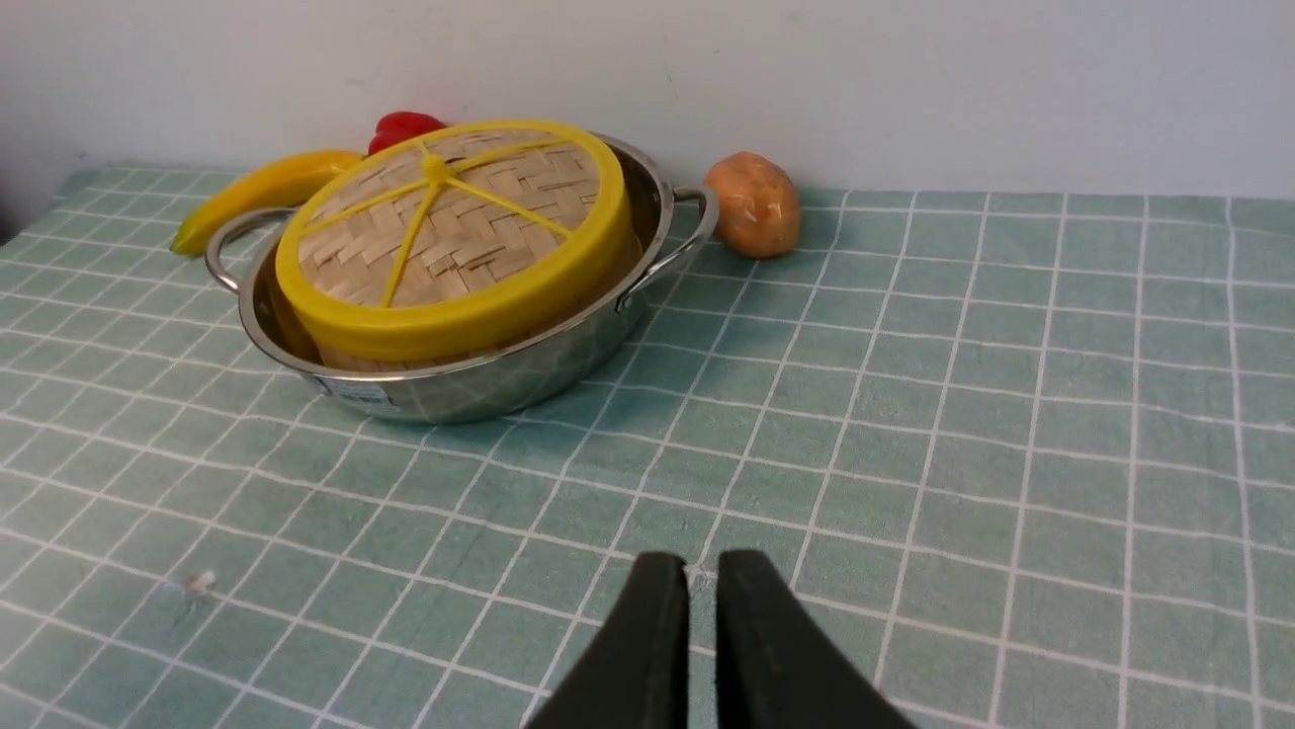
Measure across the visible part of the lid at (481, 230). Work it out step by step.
Real span ≈ 20.9 cm
Opposite edges: (289, 301), (622, 179)
Apparent span = √((622 - 289)² + (301 - 179)²) = 355 px
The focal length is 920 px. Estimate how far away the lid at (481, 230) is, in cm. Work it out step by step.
Distance from the camera = focal length × real span / apparent span = 920 × 20.9 / 355 = 54.2 cm
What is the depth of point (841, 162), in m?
0.655
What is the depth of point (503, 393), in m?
0.518
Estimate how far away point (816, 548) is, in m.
0.442
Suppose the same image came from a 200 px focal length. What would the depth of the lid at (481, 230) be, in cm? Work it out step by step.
Distance from the camera = focal length × real span / apparent span = 200 × 20.9 / 355 = 11.8 cm
